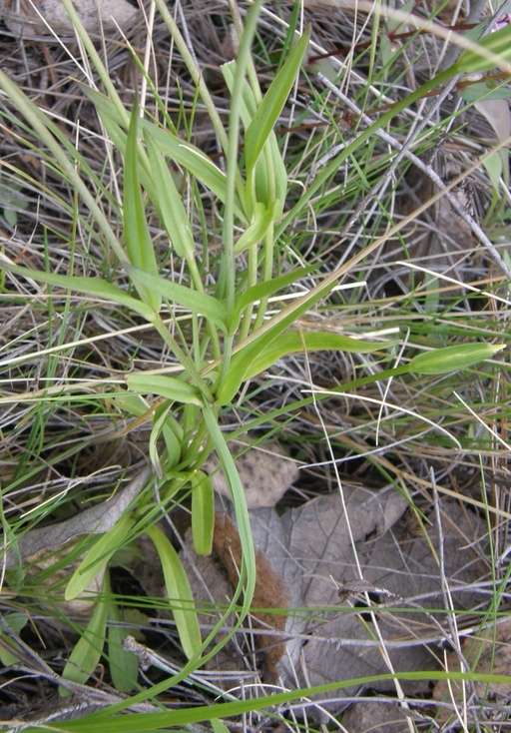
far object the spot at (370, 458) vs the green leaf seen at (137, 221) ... spot at (370, 458)
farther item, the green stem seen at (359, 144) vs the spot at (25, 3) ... spot at (25, 3)
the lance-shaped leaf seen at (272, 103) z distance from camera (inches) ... 8.9
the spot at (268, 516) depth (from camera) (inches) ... 13.3
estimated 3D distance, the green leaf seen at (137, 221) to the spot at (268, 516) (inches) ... 5.9
